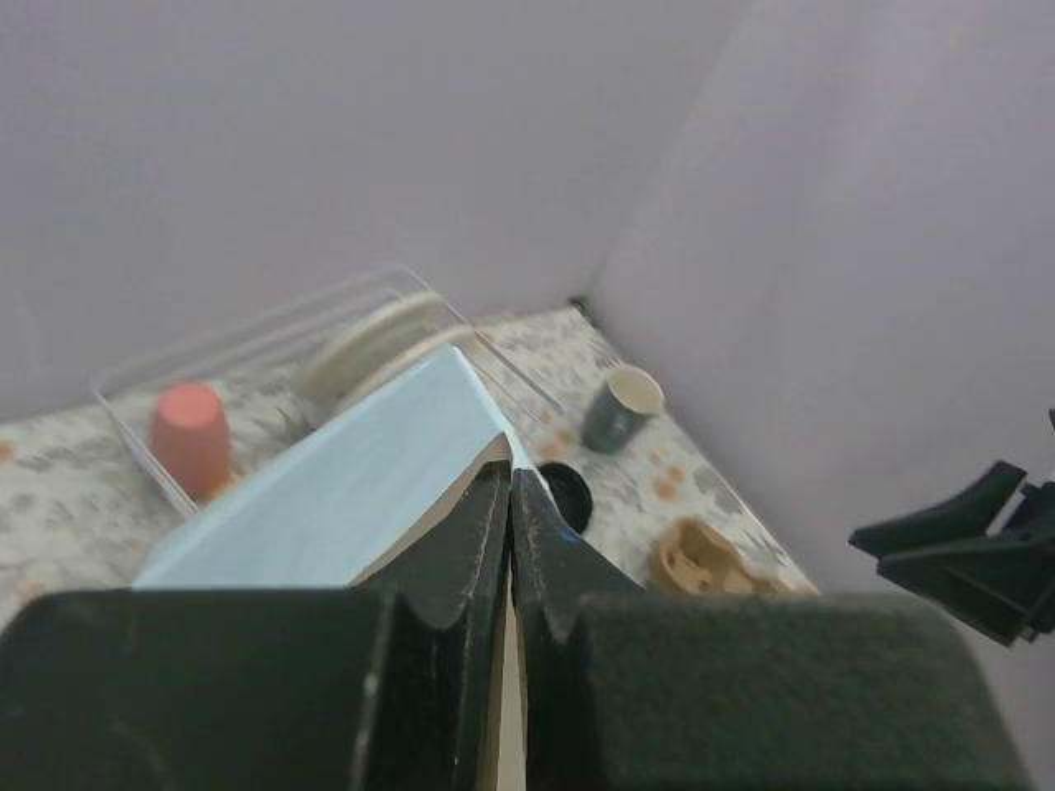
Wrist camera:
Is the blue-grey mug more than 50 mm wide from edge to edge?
Yes.
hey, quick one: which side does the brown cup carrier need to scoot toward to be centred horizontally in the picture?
Left.
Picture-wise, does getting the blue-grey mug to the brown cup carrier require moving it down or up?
Down.
